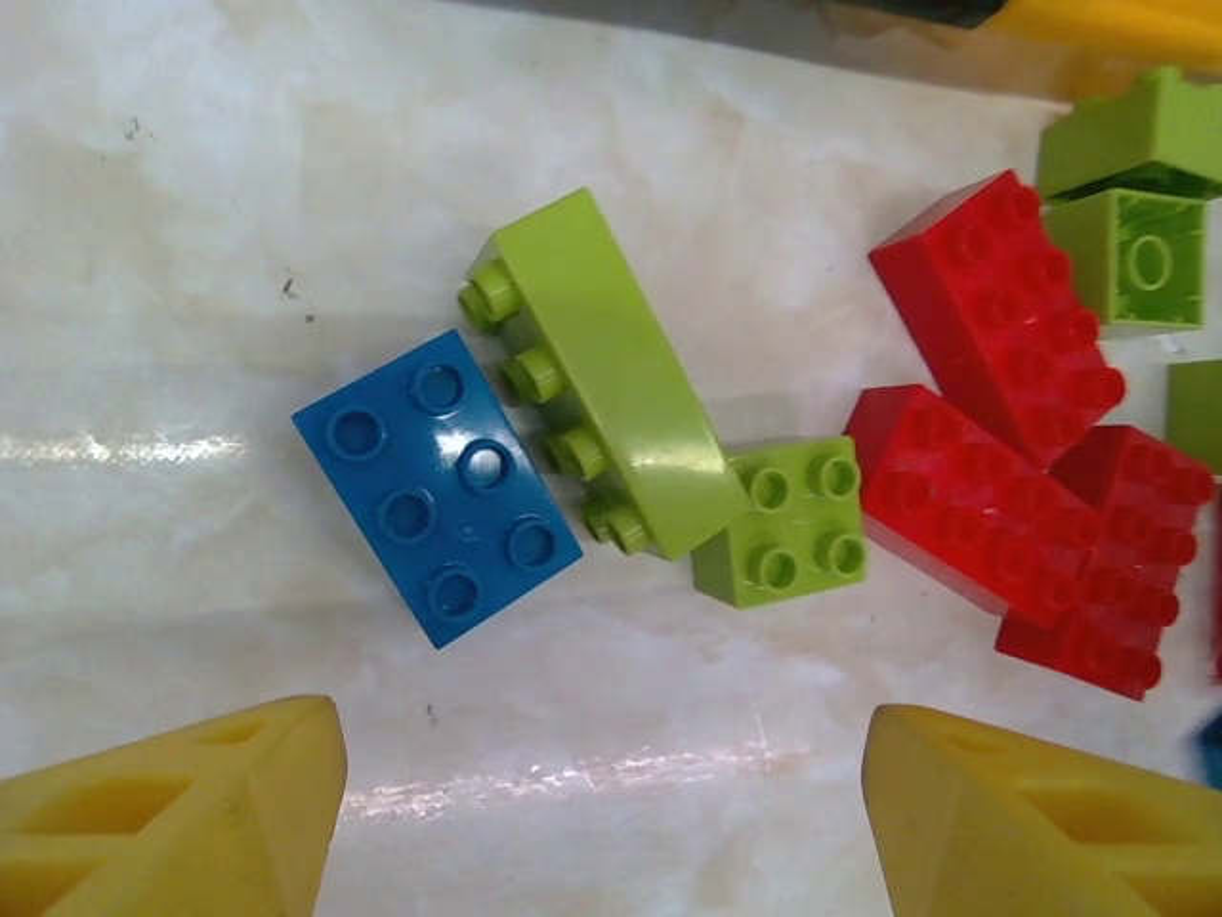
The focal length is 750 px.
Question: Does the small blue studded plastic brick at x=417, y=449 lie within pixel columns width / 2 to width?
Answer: no

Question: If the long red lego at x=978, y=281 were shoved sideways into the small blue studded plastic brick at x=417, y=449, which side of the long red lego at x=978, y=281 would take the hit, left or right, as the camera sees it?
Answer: left

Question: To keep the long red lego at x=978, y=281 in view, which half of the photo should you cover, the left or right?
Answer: left

